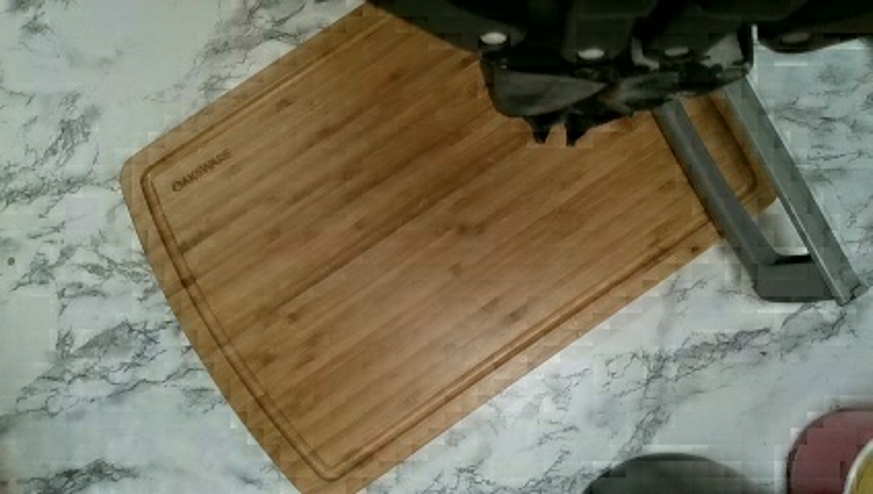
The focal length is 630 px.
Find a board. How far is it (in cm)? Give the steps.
Position in the image: (412, 268)
Edges: (294, 49), (519, 374)
Apparent span = √((519 - 294)² + (374 - 49)²) = 395 px
Actual span ≈ 28.9 cm
Depth = focal length × actual span / apparent span = 630 × 28.9 / 395 = 46.1 cm
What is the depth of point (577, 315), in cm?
44.2
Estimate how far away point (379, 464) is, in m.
0.446
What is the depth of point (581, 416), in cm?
45.1
